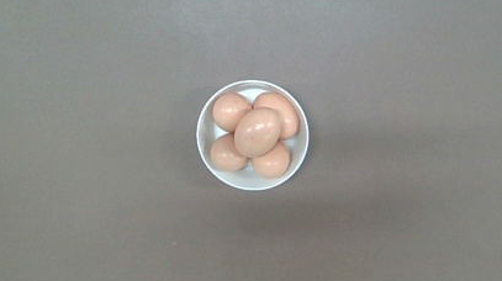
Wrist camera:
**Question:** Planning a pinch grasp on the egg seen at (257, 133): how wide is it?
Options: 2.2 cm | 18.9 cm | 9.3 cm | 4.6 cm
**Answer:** 4.6 cm

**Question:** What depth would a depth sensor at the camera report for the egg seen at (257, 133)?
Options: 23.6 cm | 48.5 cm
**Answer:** 48.5 cm

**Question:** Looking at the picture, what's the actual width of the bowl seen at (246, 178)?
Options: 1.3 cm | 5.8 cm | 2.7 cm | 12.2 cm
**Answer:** 12.2 cm

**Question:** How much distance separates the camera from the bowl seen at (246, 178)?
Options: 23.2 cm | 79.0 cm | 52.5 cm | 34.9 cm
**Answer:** 52.5 cm

